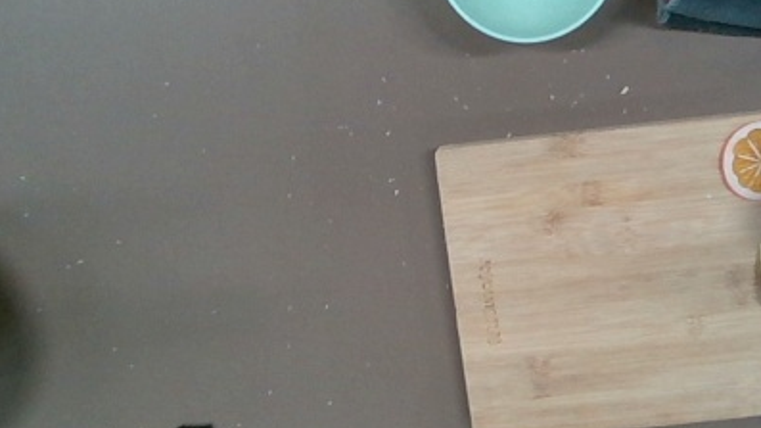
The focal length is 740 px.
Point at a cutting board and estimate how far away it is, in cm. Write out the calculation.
Position in the image: (641, 292)
Endpoints: (662, 124), (693, 422)
Span in the image = sqrt((693 - 662)^2 + (422 - 124)^2) = 300 px
Physical span ≈ 23.6 cm
Depth = focal length * physical span / span in the image = 740 * 23.6 / 300 = 58.2 cm
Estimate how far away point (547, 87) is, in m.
0.541
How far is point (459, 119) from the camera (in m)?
0.548
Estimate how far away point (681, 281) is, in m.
0.554
